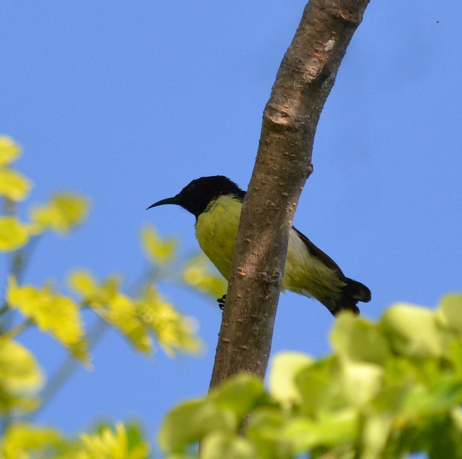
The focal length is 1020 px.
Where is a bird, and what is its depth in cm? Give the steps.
Pixel: (300, 255)
Endpoints: (178, 194), (366, 301)
Size in pixels = √((366 - 178)² + (301 - 194)²) = 216 px
Real size ≈ 8.6 cm
Distance = focal length × real size / size in pixels = 1020 × 8.6 / 216 = 40.6 cm
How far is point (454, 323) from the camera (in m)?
0.178
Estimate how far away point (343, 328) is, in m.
0.178
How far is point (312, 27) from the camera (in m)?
0.270
